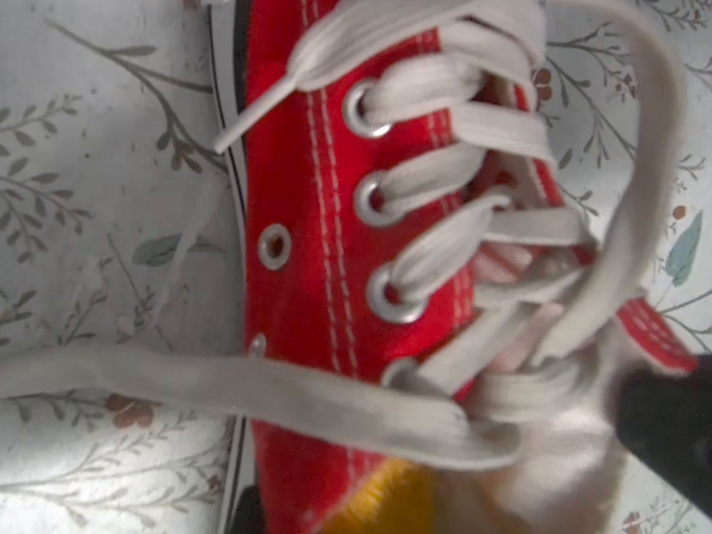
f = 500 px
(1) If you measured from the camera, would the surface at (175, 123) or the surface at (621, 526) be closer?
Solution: surface at (175, 123)
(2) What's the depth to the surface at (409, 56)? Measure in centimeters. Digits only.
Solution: 9.4
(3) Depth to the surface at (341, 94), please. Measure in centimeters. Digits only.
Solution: 9.4
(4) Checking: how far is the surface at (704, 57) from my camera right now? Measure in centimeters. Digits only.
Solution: 23.4
